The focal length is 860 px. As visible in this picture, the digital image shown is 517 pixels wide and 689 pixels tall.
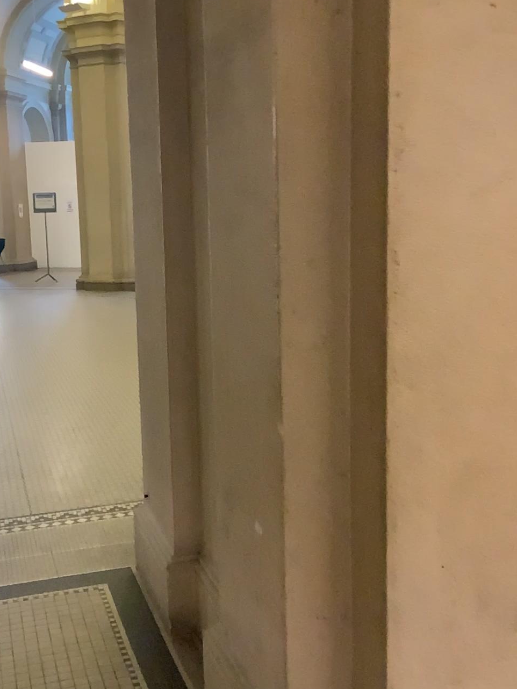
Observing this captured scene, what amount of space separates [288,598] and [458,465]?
512mm

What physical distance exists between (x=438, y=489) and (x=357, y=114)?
2.75 feet

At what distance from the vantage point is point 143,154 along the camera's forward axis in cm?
296

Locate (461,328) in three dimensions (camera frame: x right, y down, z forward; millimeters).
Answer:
(435, -35, 1861)

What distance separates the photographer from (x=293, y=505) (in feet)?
6.59

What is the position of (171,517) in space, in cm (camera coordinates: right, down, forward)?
(-31, 63, 311)

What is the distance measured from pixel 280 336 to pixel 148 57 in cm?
143

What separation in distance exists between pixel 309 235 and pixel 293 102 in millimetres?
287

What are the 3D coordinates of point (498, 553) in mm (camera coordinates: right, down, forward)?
(542, 473, 1987)

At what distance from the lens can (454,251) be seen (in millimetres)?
1826

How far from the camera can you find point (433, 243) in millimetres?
1807

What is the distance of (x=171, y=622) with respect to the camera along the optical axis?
307 cm

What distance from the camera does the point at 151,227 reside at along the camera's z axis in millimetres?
2897

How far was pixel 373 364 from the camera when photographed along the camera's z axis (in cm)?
193

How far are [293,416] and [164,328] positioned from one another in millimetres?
1079

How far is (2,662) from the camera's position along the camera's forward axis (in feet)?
9.35

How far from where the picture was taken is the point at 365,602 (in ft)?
6.75

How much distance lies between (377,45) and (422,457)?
2.89ft
